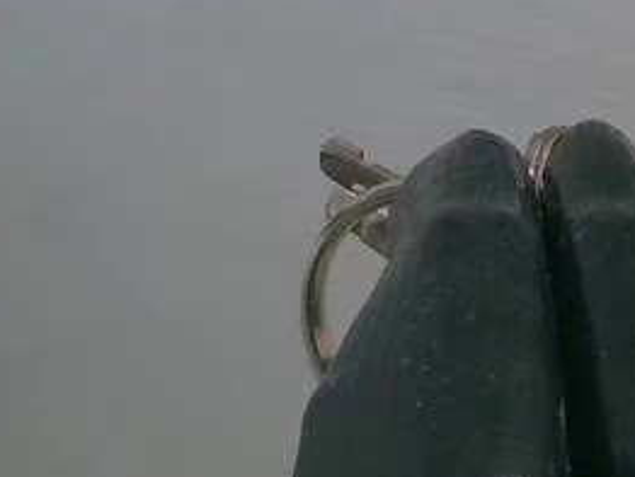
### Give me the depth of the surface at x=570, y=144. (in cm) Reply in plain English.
The range from the camera to the surface at x=570, y=144 is 9.2 centimeters.

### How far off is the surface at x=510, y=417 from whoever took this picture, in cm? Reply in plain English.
The estimated depth of the surface at x=510, y=417 from the camera is 6.1 centimeters.

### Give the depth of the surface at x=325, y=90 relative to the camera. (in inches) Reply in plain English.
In this image, the depth of the surface at x=325, y=90 is roughly 16.2 inches.

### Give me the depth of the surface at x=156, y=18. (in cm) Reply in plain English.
The surface at x=156, y=18 sits 43.0 centimeters from the camera.

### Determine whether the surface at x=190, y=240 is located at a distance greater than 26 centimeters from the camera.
Yes

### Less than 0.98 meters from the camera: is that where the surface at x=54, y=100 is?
Yes

